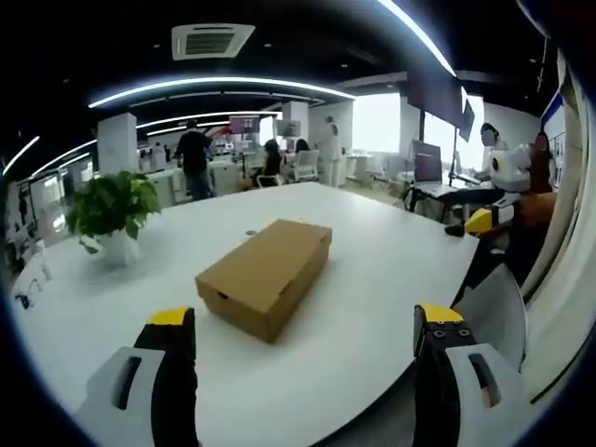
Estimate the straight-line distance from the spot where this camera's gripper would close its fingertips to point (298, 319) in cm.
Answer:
24.5

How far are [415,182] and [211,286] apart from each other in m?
1.00

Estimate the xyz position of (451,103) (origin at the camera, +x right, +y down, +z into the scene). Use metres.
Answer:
(0.810, -0.655, 0.713)

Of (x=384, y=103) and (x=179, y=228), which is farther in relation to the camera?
(x=384, y=103)

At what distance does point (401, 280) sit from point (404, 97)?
5.45 meters

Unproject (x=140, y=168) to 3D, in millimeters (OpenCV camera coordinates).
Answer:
(-4425, -1450, 3753)

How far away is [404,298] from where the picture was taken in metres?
0.37

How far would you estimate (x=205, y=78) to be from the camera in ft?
9.20

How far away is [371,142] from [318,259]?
5353 millimetres

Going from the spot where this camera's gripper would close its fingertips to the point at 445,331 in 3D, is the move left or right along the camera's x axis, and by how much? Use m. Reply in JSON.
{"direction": "right", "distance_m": 0.072}

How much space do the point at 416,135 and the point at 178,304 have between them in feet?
17.37

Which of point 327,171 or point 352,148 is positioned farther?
point 352,148

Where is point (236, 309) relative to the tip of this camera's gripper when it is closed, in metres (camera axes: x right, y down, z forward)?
(-0.105, 0.086, 0.148)

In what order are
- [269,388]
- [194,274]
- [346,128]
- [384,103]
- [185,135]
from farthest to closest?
[346,128]
[384,103]
[185,135]
[194,274]
[269,388]

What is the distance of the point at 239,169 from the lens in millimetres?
3394

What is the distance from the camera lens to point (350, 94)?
4830 mm

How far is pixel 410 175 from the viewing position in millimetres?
2226

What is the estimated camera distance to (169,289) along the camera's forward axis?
375 mm

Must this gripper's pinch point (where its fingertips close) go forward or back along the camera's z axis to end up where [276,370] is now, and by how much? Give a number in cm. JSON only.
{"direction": "forward", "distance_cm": 10.9}

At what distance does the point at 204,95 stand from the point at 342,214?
5445 mm

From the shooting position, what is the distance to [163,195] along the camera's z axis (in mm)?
2456

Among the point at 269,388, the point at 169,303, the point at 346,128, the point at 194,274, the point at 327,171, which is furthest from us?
the point at 346,128

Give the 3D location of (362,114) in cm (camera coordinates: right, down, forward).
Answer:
(169.9, -318.3, 501.0)

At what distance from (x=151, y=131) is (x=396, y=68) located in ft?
23.71

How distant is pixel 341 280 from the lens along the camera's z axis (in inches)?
17.22

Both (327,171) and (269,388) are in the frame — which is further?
(327,171)

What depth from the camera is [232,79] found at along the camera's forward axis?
10.343 feet
